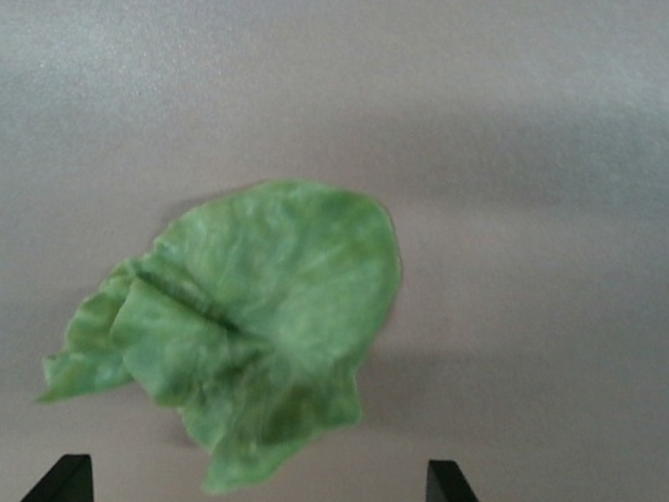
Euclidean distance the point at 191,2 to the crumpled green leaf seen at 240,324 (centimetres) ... 11
